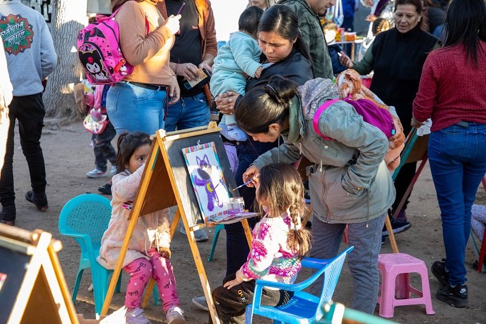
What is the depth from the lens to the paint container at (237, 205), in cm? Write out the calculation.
Opposite edges: (236, 197), (236, 214)
True size across the line of sight ~ 10.9 cm
Size in pixels = 214 - 197 = 17 px
Focal length ~ 580 px
Depth = focal length * true size / size in pixels = 580 * 10.9 / 17 = 371.9 cm
